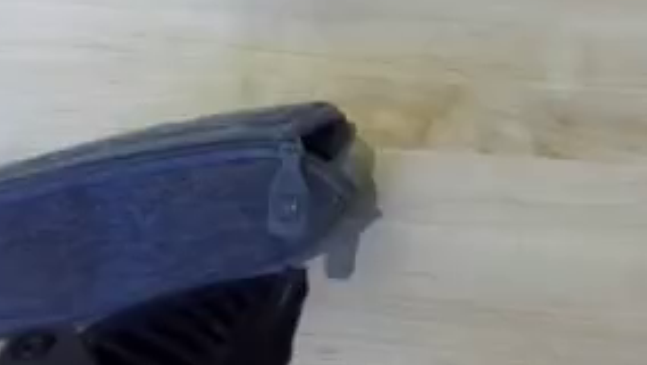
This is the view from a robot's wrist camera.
the point at (290, 80) depth beyond the point at (629, 217):
8.9 centimetres.
the point at (595, 7) distance from the bag at (110, 224):
31.0 centimetres.
deeper of the point at (374, 60) and the bag at (110, 224):
The point at (374, 60).
the point at (103, 3) depth from viewpoint:
58.6 centimetres.
greater camera distance (the point at (595, 7), the point at (28, 30)):
The point at (28, 30).
camera range to the point at (190, 245):
43.6 centimetres.
the point at (374, 60)–the point at (28, 30) distance:
22.9 centimetres.
